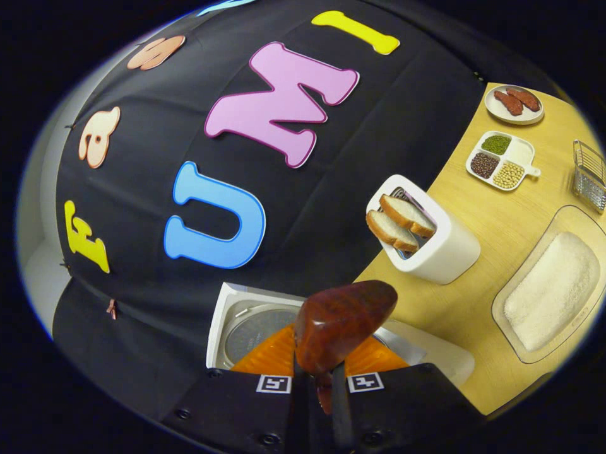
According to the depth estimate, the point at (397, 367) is 6.5 centimeters from the camera.
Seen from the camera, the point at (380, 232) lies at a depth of 31.5 centimeters.
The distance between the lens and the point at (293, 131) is 44.8 centimeters.
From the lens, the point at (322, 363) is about 7.1 centimeters away.
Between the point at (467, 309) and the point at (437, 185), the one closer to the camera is the point at (467, 309).
